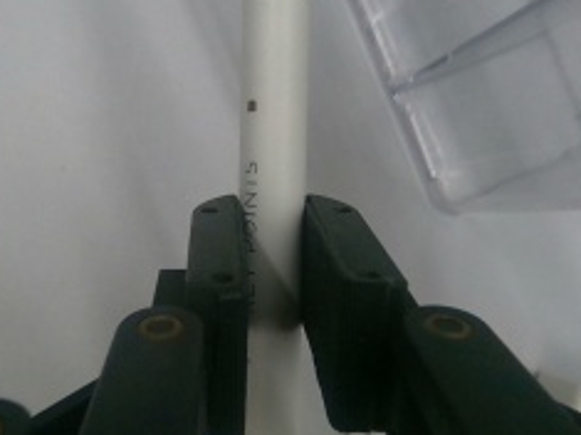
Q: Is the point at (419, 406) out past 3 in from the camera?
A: No
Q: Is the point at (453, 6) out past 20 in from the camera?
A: No
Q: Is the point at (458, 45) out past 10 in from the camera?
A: No
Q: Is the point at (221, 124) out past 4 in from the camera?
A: Yes
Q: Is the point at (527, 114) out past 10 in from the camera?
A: No
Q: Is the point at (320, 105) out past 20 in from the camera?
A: No
